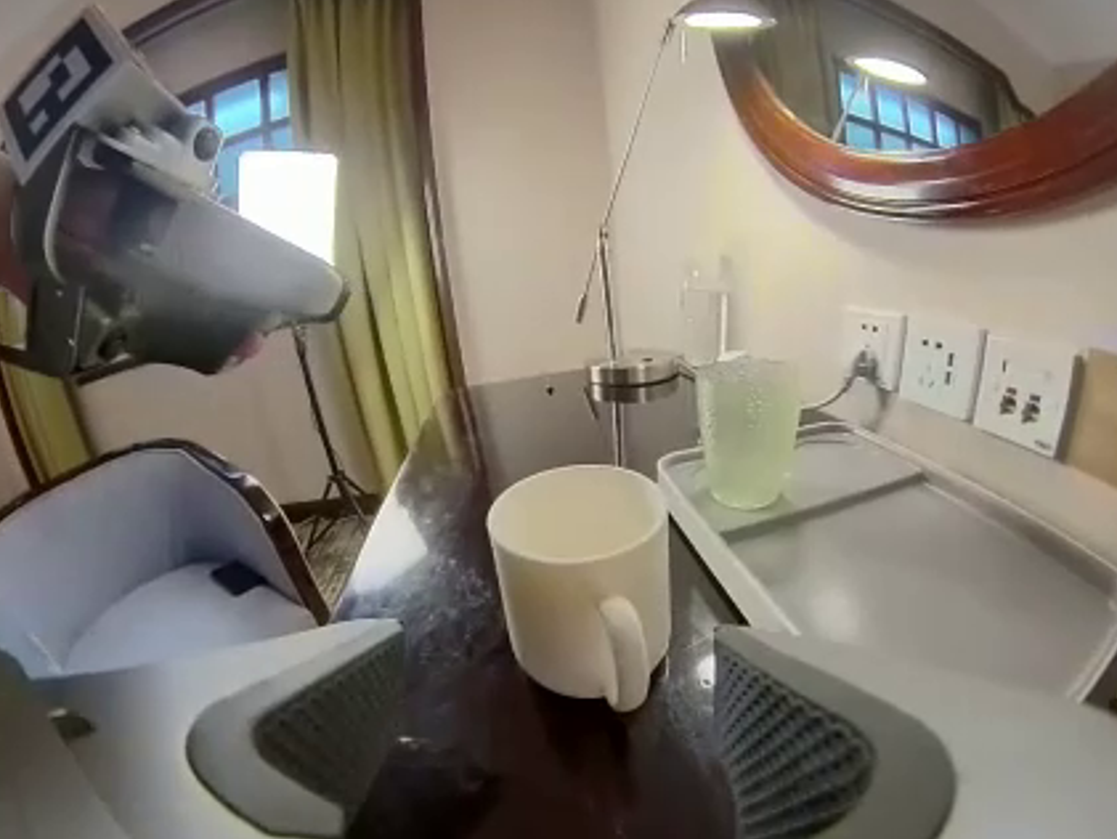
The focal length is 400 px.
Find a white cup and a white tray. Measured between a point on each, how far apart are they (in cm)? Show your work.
White cup: pixel (577, 534), depth: about 20.1 cm
White tray: pixel (879, 548), depth: about 22.1 cm
Difference in the image plane: about 20.7 cm
Depth difference = 22.1 - 20.1 = 2.0 cm
Distance = sqrt(difference in the image plane^2 + depth difference^2) = sqrt(20.7^2 + 2.0^2) = 20.8 cm
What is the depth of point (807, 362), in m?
0.52
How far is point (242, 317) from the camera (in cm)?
14.2
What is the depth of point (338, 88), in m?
1.05
